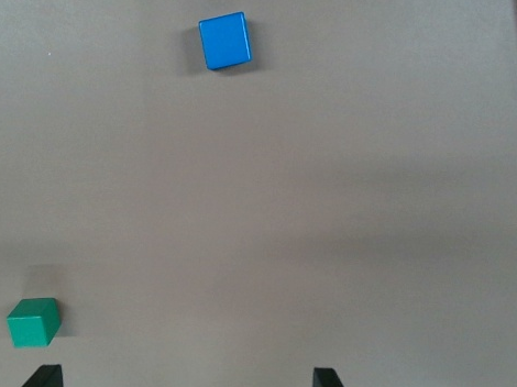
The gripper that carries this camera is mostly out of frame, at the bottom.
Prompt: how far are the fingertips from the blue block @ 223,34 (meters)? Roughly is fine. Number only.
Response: 0.39

